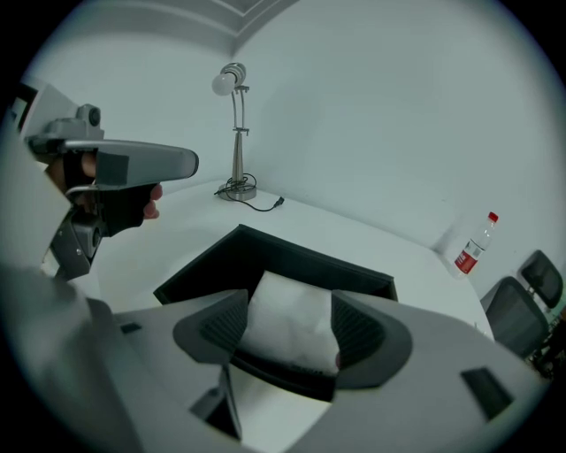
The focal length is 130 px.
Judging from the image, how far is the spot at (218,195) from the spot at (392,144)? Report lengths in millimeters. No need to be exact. 630 millimetres
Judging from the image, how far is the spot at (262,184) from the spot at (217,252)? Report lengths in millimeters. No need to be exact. 516 millimetres
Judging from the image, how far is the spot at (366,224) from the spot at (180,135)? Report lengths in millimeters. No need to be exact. 841 millimetres
